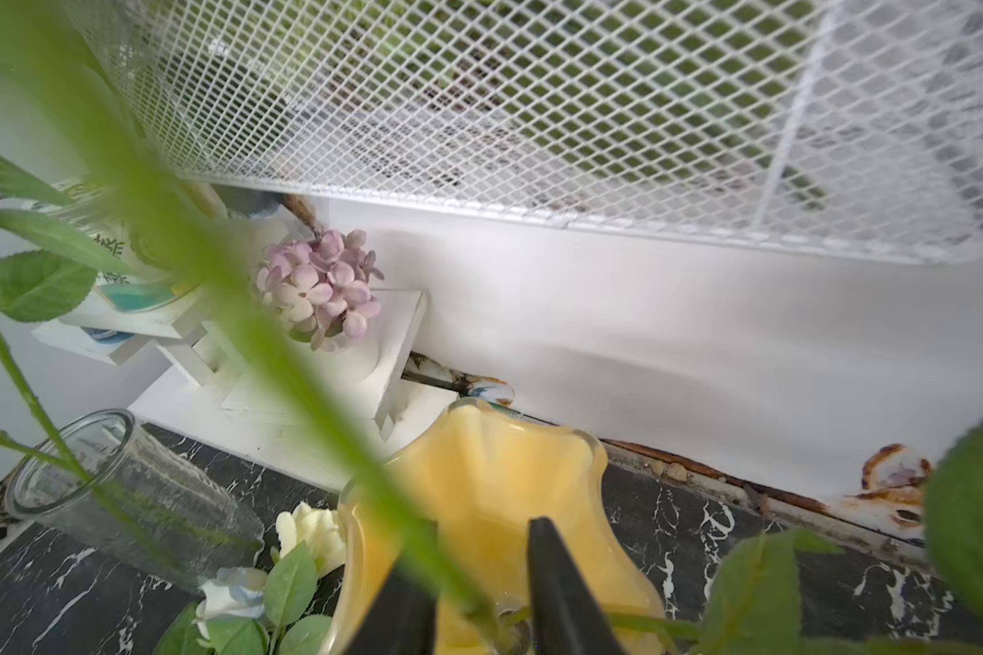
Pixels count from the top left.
- the small purple hydrangea at pixel column 318, row 286 left-right relation to gripper: left
- the small purple hydrangea at pixel column 318, row 286 ahead of fingertips along the tool axis (cm): 18.0
